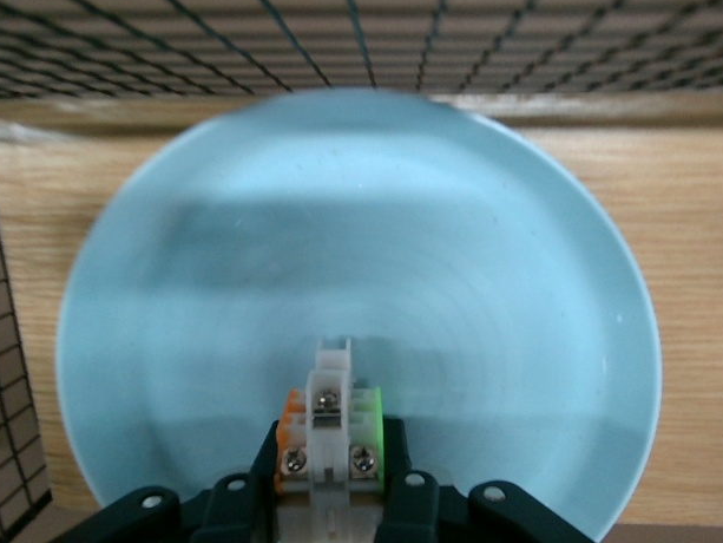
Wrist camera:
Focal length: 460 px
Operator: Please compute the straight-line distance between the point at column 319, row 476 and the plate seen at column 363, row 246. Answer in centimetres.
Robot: 7.2 centimeters
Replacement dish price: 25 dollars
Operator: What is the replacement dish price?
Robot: 25 dollars
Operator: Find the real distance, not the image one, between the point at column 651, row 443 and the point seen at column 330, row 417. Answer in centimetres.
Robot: 10.9 centimeters
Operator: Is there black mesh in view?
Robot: Yes, there is.
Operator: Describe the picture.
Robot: A gripper with black arms and orange, white and green parts at its tip is over a round light blue plate on a wooden surface, with dark wire mesh at the edges.
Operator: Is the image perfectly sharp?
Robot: No, it's somewhat blurry.
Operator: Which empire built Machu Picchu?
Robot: The Inca Empire
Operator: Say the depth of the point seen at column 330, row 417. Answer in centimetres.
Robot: 12.3 centimeters
